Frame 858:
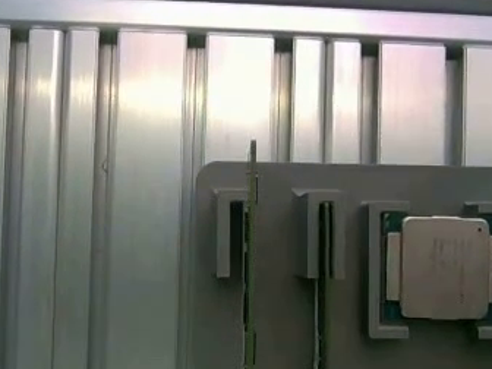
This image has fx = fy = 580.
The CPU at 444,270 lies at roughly 24 centimeters from the camera.
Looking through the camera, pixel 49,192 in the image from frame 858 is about 25 centimeters away.
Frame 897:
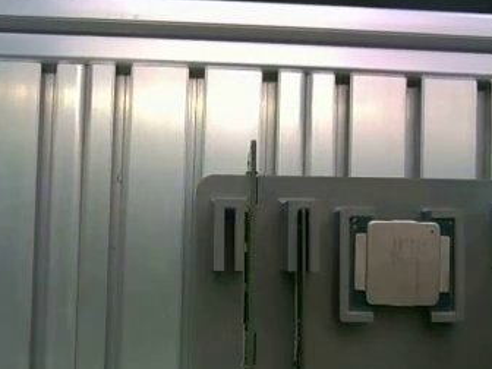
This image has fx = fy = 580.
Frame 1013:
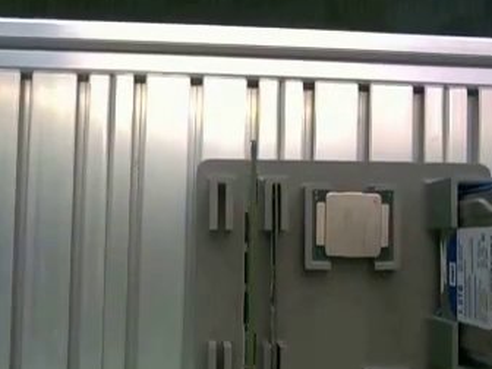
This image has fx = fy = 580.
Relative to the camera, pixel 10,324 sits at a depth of 38 centimeters.
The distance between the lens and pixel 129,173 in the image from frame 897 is 31 centimeters.
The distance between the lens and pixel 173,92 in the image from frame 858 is 26 centimeters.
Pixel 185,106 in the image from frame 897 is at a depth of 32 centimeters.
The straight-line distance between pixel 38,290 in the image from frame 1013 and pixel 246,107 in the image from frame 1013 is 19 centimeters.
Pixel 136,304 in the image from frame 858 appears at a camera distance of 25 centimeters.
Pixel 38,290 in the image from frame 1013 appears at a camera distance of 39 centimeters.
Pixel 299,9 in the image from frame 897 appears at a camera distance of 33 centimeters.
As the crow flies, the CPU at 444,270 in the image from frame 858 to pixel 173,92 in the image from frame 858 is 14 centimeters.
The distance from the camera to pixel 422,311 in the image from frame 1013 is 40 centimeters.
